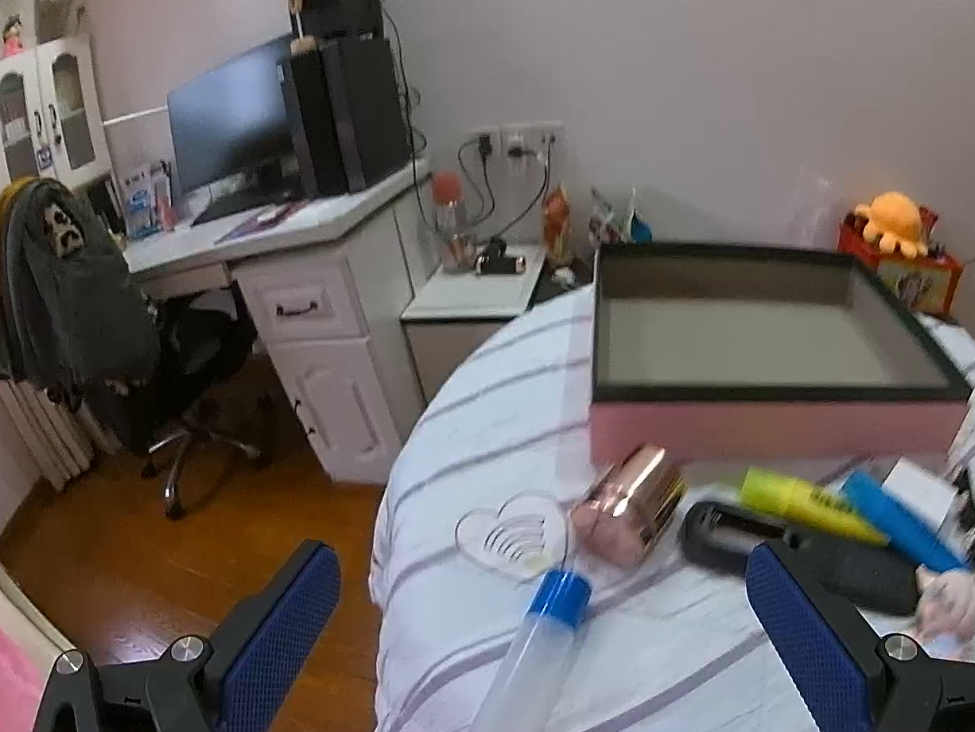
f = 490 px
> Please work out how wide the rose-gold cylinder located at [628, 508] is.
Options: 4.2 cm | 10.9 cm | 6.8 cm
4.2 cm
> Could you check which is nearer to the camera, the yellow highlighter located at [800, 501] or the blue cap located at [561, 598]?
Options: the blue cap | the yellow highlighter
the blue cap
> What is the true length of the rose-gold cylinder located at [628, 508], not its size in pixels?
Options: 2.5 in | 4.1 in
2.5 in
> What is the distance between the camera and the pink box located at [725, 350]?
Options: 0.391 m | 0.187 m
0.391 m
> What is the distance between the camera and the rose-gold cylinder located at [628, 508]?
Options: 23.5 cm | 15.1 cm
23.5 cm
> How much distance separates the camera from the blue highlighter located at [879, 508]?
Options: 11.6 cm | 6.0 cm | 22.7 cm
22.7 cm
